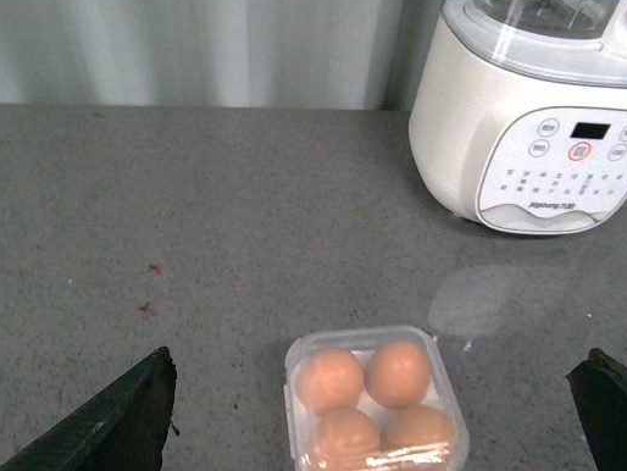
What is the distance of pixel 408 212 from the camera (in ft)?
1.667

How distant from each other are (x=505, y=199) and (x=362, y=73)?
0.941 feet

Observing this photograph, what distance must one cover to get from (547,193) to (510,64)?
0.120m

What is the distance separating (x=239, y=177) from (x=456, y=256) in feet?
0.795

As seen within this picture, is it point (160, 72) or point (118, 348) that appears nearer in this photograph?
point (118, 348)

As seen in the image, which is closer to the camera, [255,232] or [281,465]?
[281,465]

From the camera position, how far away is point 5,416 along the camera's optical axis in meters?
0.312

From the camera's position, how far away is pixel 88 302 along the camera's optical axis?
0.388 metres

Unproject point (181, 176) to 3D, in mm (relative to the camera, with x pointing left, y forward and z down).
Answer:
(141, 527, -62)

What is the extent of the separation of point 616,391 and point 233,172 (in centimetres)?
48.8

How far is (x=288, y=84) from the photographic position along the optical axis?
638 millimetres

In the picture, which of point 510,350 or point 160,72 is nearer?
point 510,350

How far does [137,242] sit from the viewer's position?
446mm

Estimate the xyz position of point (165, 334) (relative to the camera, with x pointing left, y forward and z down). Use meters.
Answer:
(0.113, 0.369, 0.076)

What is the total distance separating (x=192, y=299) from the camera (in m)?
0.398

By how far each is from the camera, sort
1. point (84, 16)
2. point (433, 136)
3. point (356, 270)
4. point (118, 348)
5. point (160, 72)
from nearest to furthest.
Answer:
point (118, 348)
point (356, 270)
point (433, 136)
point (84, 16)
point (160, 72)

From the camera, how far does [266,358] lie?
35.9 cm

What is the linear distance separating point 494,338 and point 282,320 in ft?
0.572

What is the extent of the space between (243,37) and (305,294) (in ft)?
1.139

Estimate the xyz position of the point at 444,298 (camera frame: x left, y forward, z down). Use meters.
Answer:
(-0.115, 0.421, 0.055)

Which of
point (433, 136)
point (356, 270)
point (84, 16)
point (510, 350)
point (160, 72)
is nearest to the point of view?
point (510, 350)

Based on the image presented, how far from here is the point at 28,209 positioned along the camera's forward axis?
0.469 meters

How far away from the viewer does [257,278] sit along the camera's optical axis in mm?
421
